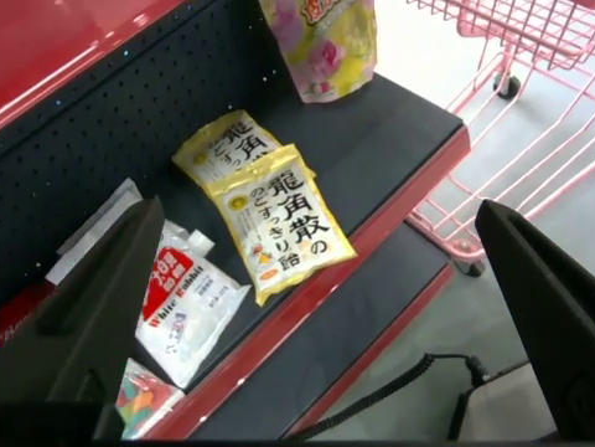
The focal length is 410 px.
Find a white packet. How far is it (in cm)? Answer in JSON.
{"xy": [195, 297], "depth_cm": 48.4}
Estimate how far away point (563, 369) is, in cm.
8.9
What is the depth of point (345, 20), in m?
0.56
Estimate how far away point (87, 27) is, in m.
0.15
